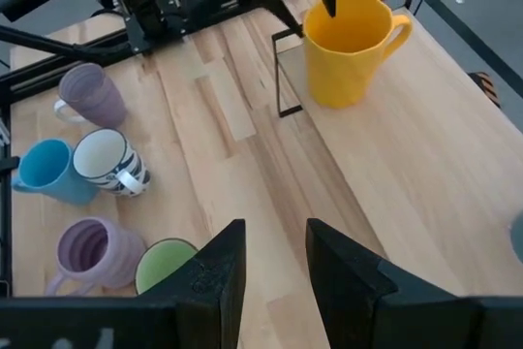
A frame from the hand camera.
Turn this picture upside down. Is the orange-yellow mug located at (350, 45) then on the right or left of the green mug located at (170, 252)? Left.
With x increasing rightward, is the step dx from the orange-yellow mug located at (350, 45) to the image centre positive? No.
If a level laser beam moves upward across the image from its bottom, which of the orange-yellow mug located at (350, 45) or the white-inside mug located at (108, 163) does it cross first? The white-inside mug.
If the image were rotated by four quarter turns, would the white-inside mug located at (108, 163) sit on the right or left? Left.
If the green mug located at (170, 252) is the target, is a leftward correction in the camera view the wrong move? No.
